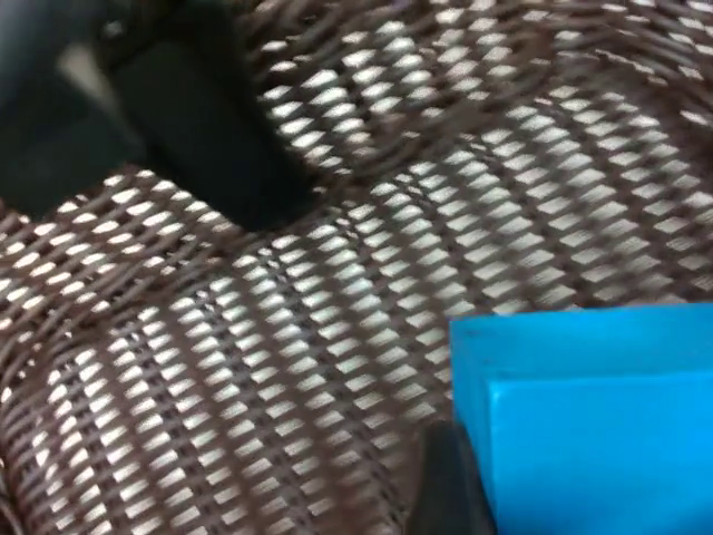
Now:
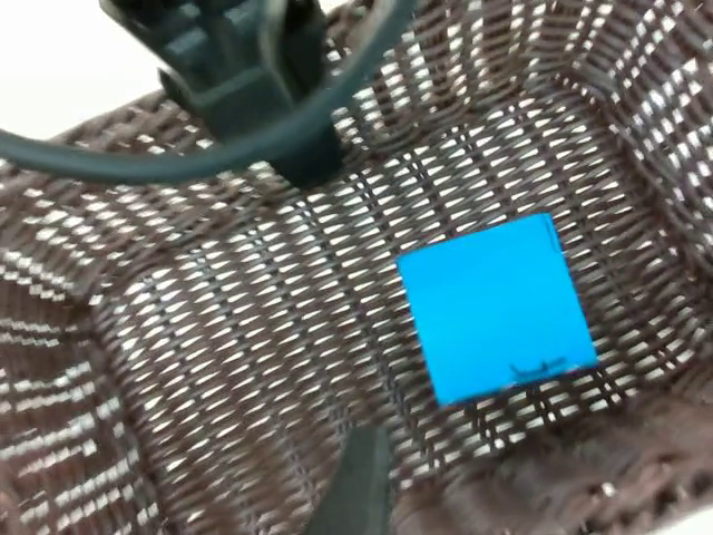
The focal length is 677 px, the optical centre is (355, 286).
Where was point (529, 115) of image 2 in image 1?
[572, 110]
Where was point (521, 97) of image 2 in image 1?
[556, 84]
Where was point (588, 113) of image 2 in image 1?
[655, 99]
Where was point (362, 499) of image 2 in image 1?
on the gripper
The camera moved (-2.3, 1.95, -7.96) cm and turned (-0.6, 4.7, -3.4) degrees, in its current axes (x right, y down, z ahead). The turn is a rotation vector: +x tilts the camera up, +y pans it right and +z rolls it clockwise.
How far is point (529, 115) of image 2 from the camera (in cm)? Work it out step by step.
Same point in image 1: (572, 110)
Lens distortion: small
Without the rotation = (572, 110) rotated by (0.6, -4.7, 3.4) degrees = (523, 118)
Parallax in x = 523 - 529 = -6 px, too small to triangulate
Estimated depth: about 35.5 cm
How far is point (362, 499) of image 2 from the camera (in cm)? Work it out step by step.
Same point in image 1: it moves with the camera, so can't triangulate
Estimated depth: about 8.8 cm
